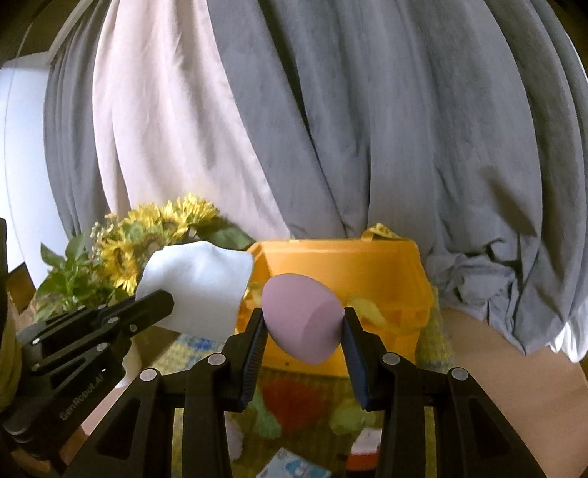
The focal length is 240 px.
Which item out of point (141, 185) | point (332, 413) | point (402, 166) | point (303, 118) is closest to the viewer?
point (332, 413)

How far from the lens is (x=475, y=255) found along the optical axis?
0.387m

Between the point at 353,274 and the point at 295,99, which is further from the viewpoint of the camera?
the point at 353,274

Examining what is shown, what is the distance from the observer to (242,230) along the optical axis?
512 mm

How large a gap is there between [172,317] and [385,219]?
0.357m

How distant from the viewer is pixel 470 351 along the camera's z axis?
0.285m

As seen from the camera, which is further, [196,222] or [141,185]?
[141,185]

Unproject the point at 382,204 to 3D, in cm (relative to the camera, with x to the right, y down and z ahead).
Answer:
(14.9, -6.0, 38.1)

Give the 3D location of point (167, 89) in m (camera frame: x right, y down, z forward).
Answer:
(-0.286, -0.340, 0.399)

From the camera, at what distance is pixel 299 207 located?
0.438m

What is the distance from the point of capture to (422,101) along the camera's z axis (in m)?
0.285

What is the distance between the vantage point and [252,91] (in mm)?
365

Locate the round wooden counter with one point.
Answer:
(522,372)

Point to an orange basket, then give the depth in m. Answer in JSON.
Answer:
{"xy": [338, 272], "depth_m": 0.431}

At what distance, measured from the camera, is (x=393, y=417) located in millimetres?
44

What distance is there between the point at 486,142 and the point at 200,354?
0.594m

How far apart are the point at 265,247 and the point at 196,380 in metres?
0.400

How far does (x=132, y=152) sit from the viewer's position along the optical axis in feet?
1.471

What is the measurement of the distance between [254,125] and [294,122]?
0.305 feet
